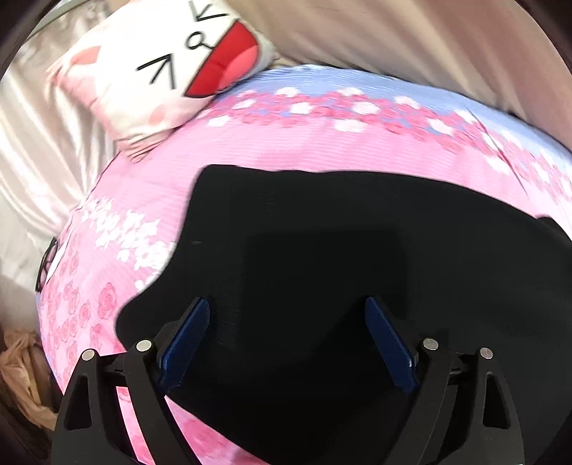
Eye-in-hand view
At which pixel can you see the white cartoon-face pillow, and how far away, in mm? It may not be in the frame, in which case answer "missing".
(161, 72), 229mm
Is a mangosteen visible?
nope
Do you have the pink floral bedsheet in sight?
yep
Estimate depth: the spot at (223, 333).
115mm
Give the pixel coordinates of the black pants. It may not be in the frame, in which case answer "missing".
(340, 258)
